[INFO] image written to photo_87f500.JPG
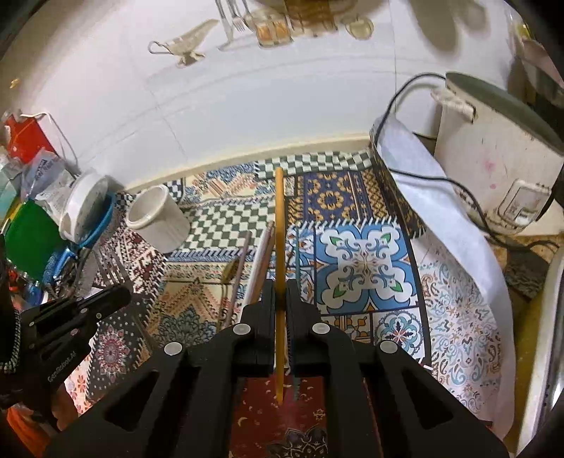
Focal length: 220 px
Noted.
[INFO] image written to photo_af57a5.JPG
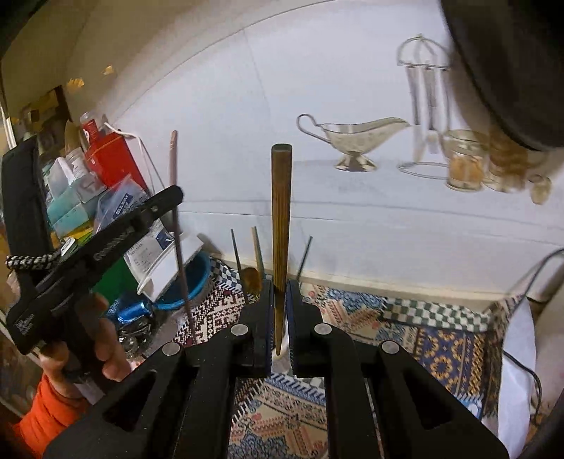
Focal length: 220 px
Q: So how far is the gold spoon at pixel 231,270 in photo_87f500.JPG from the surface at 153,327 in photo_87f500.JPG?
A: 158 millimeters
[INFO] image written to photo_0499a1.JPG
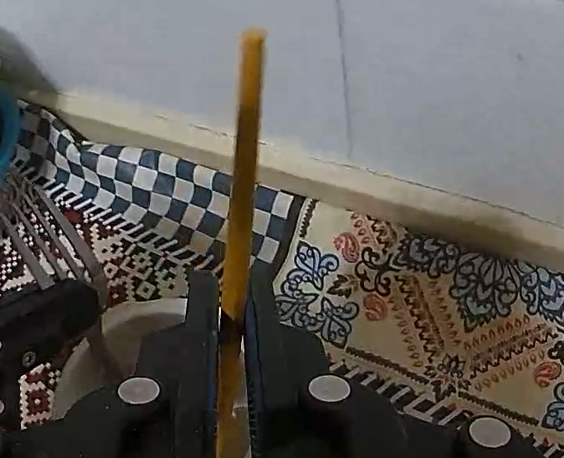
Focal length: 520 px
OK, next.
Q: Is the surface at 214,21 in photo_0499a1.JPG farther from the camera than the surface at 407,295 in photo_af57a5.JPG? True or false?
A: False
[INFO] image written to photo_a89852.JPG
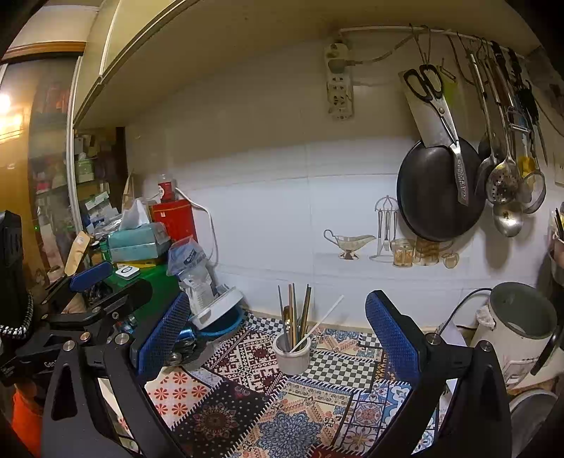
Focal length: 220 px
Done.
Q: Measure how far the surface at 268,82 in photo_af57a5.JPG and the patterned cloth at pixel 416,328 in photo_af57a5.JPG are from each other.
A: 438 millimeters
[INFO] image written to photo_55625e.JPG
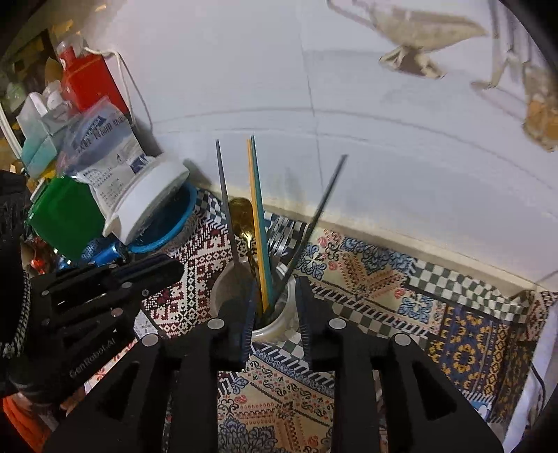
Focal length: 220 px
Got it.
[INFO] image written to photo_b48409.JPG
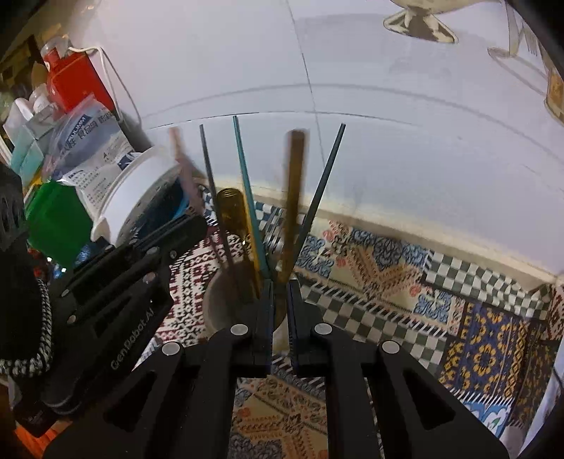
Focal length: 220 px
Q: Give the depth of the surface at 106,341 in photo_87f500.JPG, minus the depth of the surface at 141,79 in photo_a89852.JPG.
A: -168 millimeters
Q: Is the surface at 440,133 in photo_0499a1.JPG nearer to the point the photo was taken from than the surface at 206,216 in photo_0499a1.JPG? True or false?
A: True
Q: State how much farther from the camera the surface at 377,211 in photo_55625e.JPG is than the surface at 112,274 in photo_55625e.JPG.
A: 141 millimeters
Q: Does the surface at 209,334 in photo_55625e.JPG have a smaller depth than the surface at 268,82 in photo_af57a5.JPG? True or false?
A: True
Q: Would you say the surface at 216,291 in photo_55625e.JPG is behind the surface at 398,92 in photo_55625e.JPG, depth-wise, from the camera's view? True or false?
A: True
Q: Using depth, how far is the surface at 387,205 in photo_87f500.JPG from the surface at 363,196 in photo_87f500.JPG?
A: 44 millimeters
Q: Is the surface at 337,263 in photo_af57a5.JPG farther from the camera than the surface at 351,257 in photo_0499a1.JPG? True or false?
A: True
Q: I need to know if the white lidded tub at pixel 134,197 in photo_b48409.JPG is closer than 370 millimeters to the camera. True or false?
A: True
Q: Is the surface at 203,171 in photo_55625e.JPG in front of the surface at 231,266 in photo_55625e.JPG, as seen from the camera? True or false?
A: False
